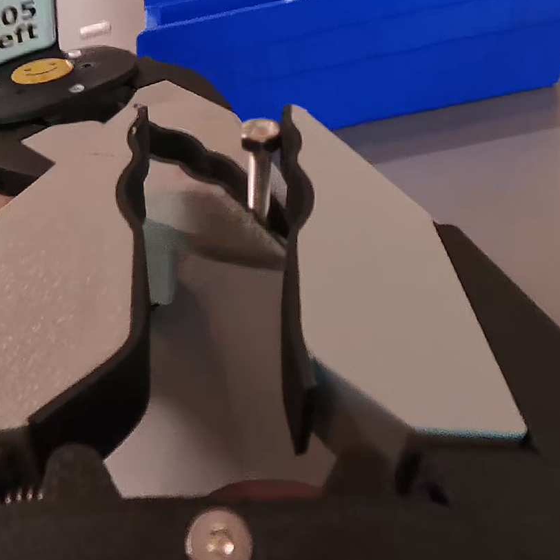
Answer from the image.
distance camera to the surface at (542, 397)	7.5cm
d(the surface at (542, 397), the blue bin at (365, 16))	29.0cm
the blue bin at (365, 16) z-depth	30.9cm
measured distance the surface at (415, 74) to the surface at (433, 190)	8.6cm
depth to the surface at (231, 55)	31.1cm
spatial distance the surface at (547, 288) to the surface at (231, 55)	20.4cm
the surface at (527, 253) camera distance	28.7cm
